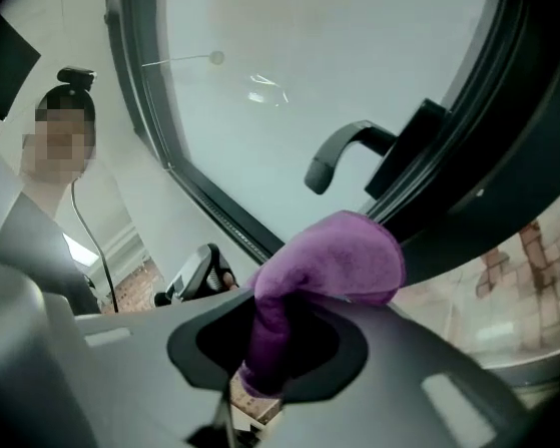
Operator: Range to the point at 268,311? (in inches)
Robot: Roughly 3.5 in from the viewpoint.
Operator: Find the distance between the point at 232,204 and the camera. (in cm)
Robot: It's 53.8 cm away.
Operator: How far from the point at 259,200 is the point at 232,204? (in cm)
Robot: That's roughly 14.7 cm.
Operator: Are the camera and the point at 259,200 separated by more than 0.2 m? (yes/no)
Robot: yes
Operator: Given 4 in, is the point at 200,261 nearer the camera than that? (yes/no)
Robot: no
